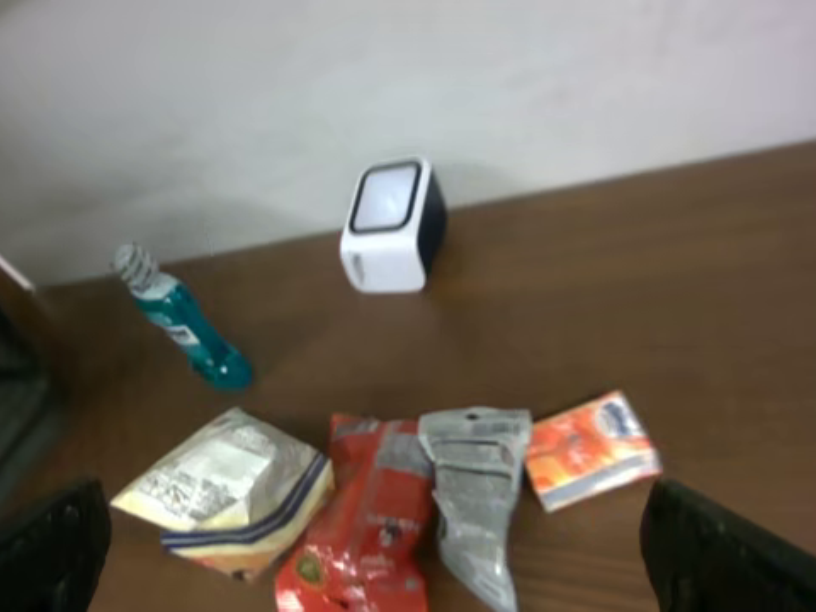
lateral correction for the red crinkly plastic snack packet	left
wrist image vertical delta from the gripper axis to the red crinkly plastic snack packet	down by 21 cm
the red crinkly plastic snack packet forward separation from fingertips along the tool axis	16 cm
